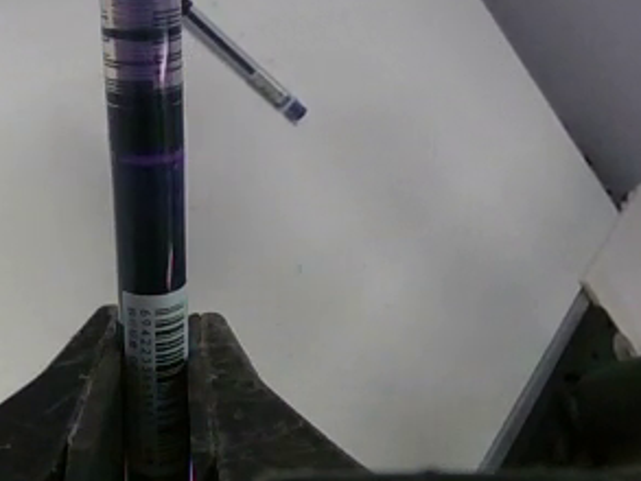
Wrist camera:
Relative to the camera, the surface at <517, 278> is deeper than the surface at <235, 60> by 12.4 centimetres.
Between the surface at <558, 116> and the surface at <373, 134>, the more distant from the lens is the surface at <558, 116>.
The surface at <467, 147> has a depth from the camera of 58.5 centimetres.
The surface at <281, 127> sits 44.9 centimetres from the camera.
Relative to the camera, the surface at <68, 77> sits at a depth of 35.7 centimetres.
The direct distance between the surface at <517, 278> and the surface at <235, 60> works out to 23.9 centimetres.
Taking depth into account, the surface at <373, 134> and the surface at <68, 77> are 20.6 centimetres apart.
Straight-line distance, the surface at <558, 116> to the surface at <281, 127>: 39.7 centimetres.
